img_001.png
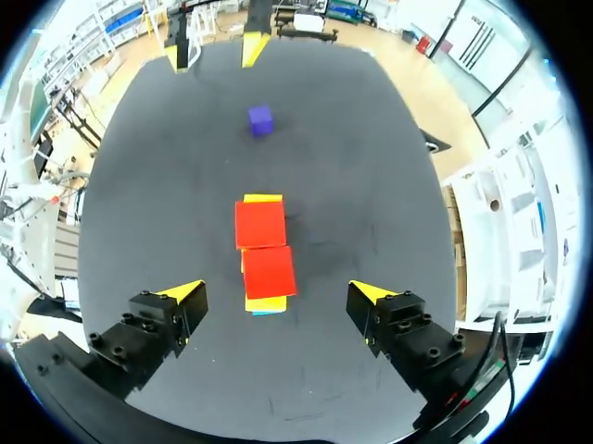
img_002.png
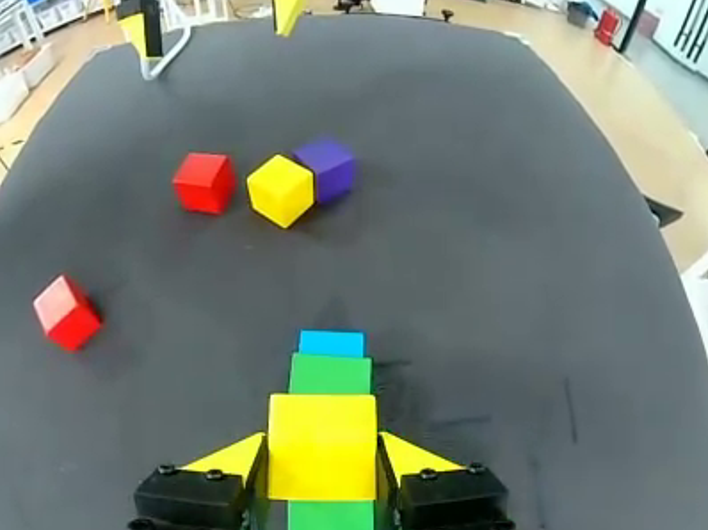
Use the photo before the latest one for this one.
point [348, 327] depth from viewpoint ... 21.2 centimetres.
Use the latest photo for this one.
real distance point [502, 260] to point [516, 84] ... 27.7 centimetres.
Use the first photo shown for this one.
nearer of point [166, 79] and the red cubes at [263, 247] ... The red cubes at [263, 247].
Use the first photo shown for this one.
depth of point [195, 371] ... 17.8 centimetres.
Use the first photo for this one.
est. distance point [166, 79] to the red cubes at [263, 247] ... 46.2 centimetres.
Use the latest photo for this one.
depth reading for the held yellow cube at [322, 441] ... 10.5 centimetres.
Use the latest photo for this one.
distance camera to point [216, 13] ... 221.4 centimetres.
